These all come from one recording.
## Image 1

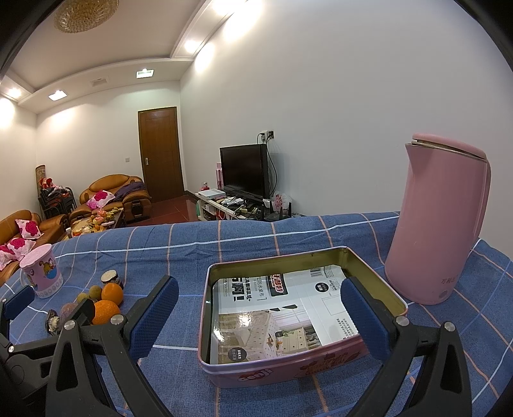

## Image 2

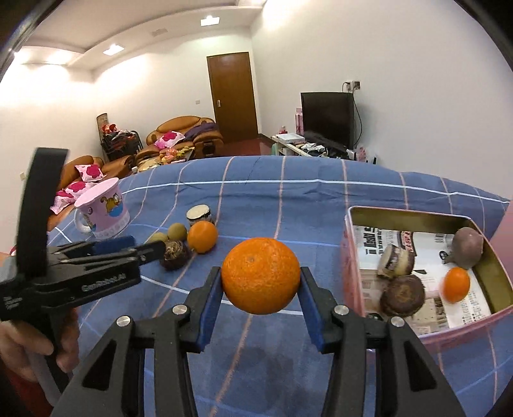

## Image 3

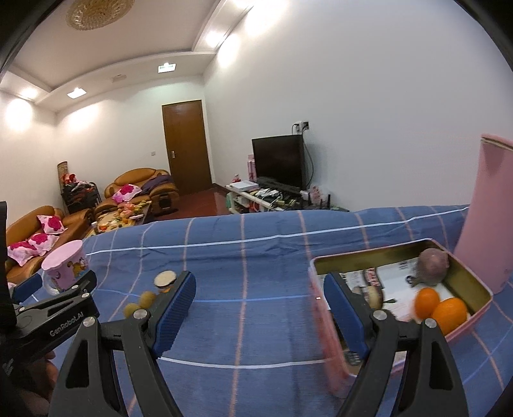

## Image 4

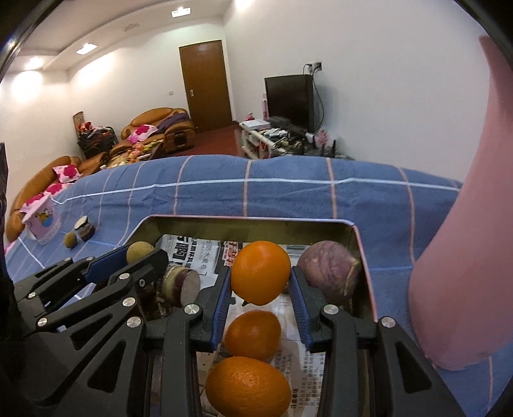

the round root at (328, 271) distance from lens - 113 mm.
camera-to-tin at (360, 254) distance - 121 mm.
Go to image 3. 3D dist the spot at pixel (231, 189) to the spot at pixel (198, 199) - 1753 mm.
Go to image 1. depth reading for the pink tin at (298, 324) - 202 mm.
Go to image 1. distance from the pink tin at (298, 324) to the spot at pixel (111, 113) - 4689 mm.
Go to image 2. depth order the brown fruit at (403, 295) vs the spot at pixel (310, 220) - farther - The spot at pixel (310, 220).
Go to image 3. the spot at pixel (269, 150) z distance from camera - 1775 mm.
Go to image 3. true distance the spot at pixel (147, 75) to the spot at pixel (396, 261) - 4644 mm.
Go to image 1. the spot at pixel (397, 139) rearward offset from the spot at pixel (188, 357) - 593 mm.
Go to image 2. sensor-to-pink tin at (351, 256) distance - 149 mm.
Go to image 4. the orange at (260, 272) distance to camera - 102 mm.
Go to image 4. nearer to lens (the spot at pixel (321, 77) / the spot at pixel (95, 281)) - The spot at pixel (95, 281).
